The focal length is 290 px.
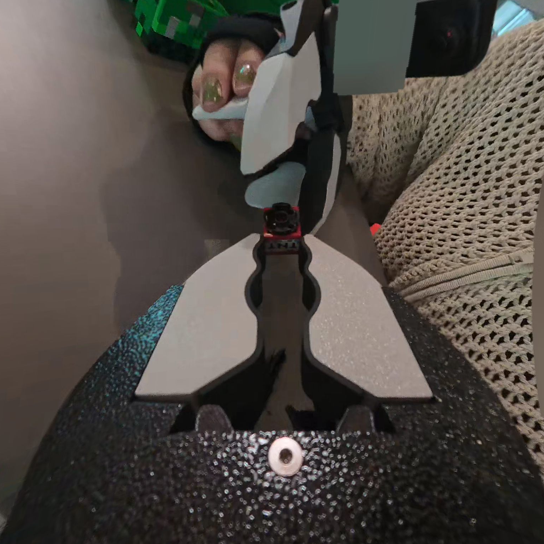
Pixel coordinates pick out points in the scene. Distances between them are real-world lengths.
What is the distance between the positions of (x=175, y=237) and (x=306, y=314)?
9.9 centimetres

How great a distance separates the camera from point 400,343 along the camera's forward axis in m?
0.07

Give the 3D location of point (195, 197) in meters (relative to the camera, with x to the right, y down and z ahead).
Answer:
(-0.049, -0.050, 0.189)

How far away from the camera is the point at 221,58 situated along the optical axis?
14.7cm

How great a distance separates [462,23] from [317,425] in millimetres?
235

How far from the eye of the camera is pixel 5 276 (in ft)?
0.37

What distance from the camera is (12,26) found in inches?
6.53

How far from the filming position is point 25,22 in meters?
0.17

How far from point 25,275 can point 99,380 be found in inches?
3.04

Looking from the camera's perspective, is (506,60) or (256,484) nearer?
(256,484)

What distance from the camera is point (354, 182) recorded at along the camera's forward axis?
0.39 m

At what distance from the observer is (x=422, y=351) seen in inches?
2.86

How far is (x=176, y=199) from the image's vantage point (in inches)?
7.05

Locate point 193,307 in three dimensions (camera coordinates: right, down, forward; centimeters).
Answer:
(-2.3, 1.1, 8.7)

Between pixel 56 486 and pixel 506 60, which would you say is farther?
pixel 506 60

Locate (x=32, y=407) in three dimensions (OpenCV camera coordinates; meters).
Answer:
(-0.079, 0.045, 0.101)

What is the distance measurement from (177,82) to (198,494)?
0.28 metres

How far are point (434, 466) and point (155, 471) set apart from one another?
0.154ft

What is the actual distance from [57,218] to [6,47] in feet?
0.37

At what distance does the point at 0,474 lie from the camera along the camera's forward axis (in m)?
0.09
